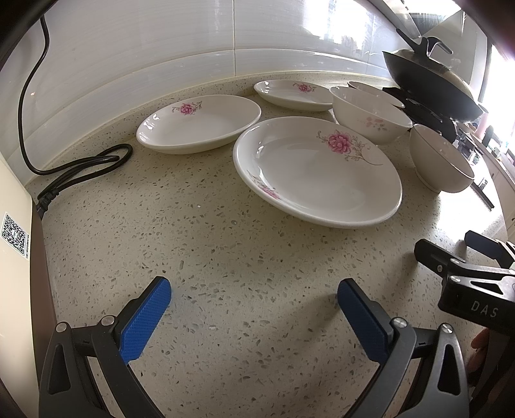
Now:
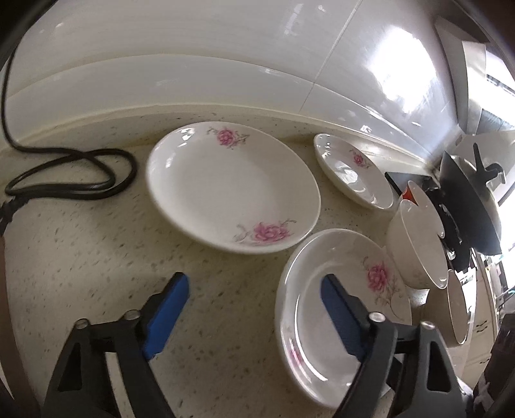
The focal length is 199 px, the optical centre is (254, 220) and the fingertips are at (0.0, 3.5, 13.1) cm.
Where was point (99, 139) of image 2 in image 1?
[100, 144]
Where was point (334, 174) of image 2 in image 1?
[279, 99]
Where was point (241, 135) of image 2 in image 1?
[197, 103]
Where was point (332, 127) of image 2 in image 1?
[268, 74]
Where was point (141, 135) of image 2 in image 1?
[128, 131]
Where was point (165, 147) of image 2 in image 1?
[145, 125]
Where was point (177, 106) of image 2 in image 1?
[146, 104]
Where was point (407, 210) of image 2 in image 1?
[340, 89]
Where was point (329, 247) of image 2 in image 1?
[277, 131]
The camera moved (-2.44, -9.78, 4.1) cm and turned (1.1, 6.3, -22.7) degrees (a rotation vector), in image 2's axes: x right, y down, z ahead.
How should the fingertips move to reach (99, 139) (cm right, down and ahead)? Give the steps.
In image 1: (100, 144)
Lens distortion: too large to triangulate
Depth ≈ 13.6 cm
Right of the camera ≈ -14.9 cm
Down from the camera ≈ -7.9 cm
Offset = (right, down, depth) − fingertips = (-14.9, -7.9, 13.6) − (0.0, 3.5, 13.1) = (-14.9, -11.4, 0.5) cm
Between the fingers? no
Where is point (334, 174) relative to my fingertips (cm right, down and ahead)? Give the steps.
In image 1: (279, 99)
Lens distortion: too large to triangulate
Depth ≈ 21.4 cm
Right of the camera ≈ 9.3 cm
Down from the camera ≈ -5.4 cm
Offset = (right, down, depth) − fingertips = (9.3, -5.4, 21.4) − (0.0, 3.5, 13.1) = (9.3, -8.9, 8.3) cm
Between the fingers? no
